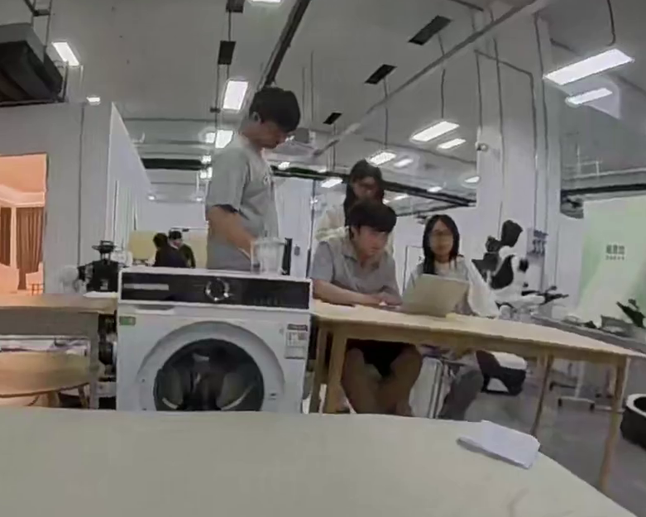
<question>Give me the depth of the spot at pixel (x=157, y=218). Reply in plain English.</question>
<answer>The spot at pixel (x=157, y=218) sits about 8.27 m away.</answer>
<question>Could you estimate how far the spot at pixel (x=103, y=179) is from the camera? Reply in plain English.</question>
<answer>Somewhere near 5.78 m.</answer>
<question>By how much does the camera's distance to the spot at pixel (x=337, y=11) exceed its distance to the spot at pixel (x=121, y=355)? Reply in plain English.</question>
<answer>Roughly 6.10 m.</answer>
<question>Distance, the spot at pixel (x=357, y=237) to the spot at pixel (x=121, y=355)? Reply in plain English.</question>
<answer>The distance is about 1.36 m.</answer>
